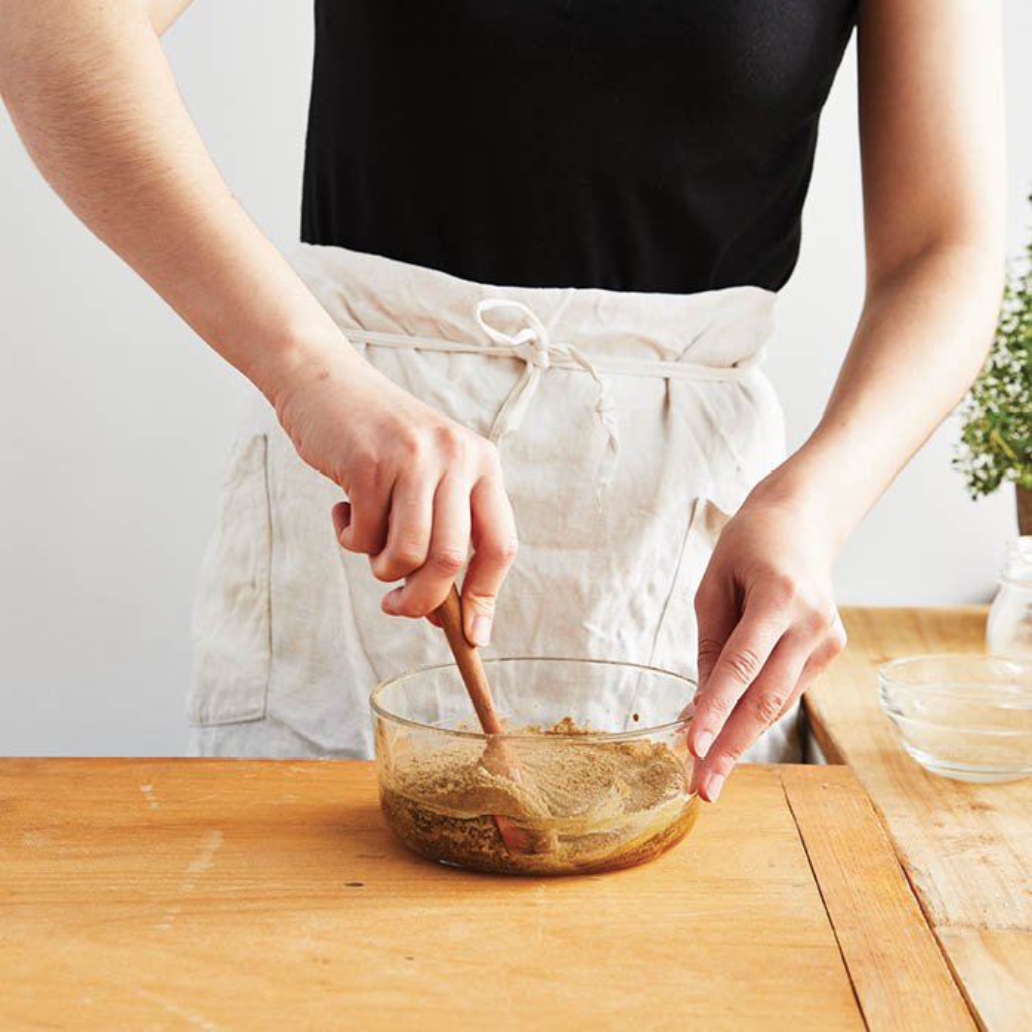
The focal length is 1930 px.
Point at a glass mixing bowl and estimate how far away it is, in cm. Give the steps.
Position in the image: (538, 771)
Edges: (379, 765), (689, 768)
Size in the image = √((689 − 379)² + (768 − 765)²) = 310 px
True size ≈ 16.5 cm
Depth = focal length × true size / size in the image = 1930 × 16.5 / 310 = 102.7 cm
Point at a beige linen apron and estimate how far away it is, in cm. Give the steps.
Position in the image: (574, 484)
Edges: (197, 661), (769, 328)
Size in the image = √((769 − 197)² + (661 − 328)²) = 662 px
True size ≈ 44.8 cm
Depth = focal length × true size / size in the image = 1930 × 44.8 / 662 = 130.6 cm
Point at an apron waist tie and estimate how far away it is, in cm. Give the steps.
Position in the image: (546, 358)
Edges: (345, 331), (741, 379)
Size in the image = √((741 − 345)² + (379 − 331)²) = 399 px
True size ≈ 26.8 cm
Depth = focal length × true size / size in the image = 1930 × 26.8 / 399 = 129.6 cm
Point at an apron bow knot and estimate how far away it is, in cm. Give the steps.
Position in the image: (533, 365)
Edges: (485, 299), (614, 469)
Size in the image = √((614 − 485)² + (469 − 299)²) = 213 px
True size ≈ 14.3 cm
Depth = focal length × true size / size in the image = 1930 × 14.3 / 213 = 129.6 cm
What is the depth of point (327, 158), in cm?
133.4
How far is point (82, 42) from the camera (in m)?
1.033
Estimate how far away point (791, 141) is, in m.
1.347
